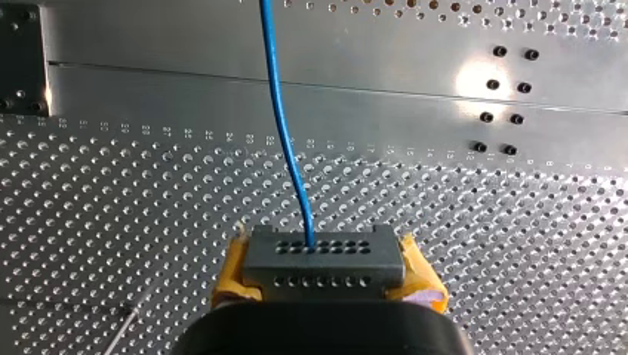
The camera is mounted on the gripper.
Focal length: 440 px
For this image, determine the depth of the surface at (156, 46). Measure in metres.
0.410

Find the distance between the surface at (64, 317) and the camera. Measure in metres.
0.495

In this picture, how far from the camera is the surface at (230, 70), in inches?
16.4

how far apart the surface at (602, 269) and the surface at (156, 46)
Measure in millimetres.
511

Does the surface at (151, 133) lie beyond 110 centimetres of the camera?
no

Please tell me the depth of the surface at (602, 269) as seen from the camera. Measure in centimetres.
48.5

